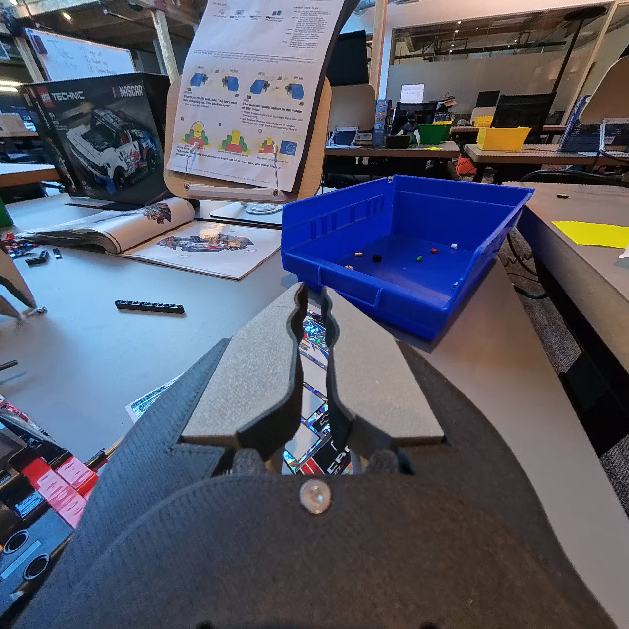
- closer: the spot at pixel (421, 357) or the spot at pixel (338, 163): spot at pixel (421, 357)
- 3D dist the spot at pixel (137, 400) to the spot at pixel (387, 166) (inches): 67.6
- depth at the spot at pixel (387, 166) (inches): 60.5
